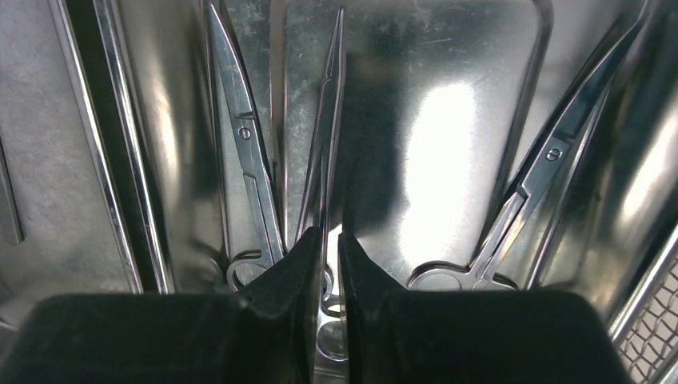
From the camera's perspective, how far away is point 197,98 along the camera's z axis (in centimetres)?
13.3

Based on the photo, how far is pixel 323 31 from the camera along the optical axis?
0.400 ft

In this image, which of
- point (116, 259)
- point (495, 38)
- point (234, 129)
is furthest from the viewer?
point (116, 259)

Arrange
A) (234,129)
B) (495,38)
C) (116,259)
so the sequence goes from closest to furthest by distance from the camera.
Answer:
1. (495,38)
2. (234,129)
3. (116,259)

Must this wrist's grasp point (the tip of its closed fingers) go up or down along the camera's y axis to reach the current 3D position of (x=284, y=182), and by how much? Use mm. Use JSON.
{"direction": "up", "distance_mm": 24}

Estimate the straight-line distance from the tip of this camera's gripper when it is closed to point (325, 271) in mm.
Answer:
21

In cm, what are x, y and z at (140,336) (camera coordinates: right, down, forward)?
(-1.8, 1.3, 3.2)

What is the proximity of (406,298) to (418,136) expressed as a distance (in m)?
0.11

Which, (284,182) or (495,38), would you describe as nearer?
(495,38)

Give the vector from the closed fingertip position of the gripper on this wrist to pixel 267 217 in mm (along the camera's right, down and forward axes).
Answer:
(-27, -9, 5)

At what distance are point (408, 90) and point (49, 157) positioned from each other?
16.2cm

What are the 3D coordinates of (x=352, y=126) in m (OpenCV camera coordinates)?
(0.007, -0.027, 0.134)

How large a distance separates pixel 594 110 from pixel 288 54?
0.11 m

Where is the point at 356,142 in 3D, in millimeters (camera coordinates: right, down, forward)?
(9, -21, 137)

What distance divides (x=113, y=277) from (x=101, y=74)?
11.5 cm

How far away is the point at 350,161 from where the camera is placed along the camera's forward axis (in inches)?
5.52

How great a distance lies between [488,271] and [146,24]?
0.17 metres

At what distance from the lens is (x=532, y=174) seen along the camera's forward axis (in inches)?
5.33

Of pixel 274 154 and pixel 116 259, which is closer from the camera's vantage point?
pixel 274 154

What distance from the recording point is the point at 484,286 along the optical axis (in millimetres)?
160

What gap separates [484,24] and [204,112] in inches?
4.23

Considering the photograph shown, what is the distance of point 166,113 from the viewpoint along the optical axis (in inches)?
5.16

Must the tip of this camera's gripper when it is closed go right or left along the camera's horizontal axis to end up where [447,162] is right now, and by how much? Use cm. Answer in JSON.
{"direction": "right", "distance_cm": 4.8}

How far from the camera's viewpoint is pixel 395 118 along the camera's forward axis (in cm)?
13.2

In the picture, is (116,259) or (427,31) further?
(116,259)

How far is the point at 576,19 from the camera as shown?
0.11 metres

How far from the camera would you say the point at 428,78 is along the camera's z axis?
0.12 metres
